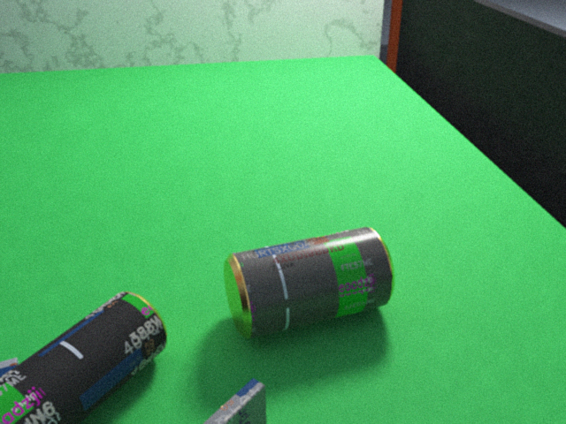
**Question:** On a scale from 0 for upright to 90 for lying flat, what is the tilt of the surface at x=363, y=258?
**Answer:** 53°

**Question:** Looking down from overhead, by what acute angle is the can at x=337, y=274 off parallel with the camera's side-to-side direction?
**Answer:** 19°

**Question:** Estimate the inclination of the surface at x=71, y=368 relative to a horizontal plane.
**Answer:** 34°

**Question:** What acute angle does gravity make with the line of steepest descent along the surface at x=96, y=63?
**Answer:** 0°

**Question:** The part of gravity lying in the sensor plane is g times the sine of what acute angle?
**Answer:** 59°

